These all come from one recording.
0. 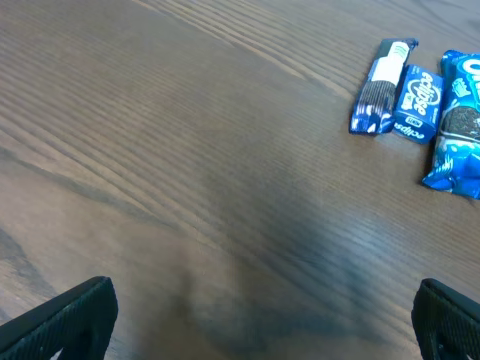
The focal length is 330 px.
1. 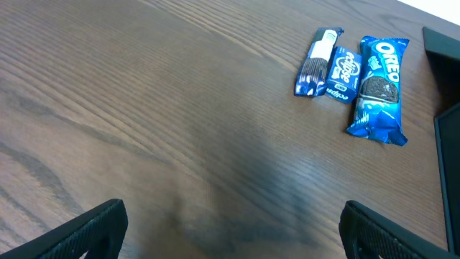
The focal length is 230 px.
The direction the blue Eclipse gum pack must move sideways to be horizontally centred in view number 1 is left.
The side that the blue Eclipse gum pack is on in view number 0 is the right.
